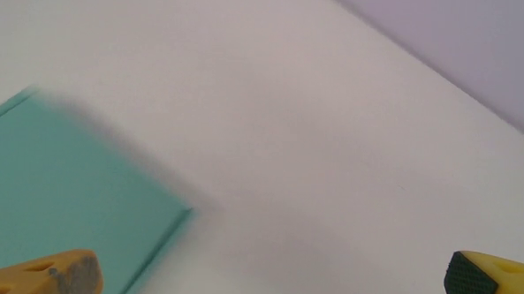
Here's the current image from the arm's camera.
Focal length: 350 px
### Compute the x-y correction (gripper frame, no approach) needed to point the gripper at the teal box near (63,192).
left 16.2 centimetres and down 7.9 centimetres

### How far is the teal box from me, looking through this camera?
26.5 centimetres

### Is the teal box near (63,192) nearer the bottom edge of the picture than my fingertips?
no

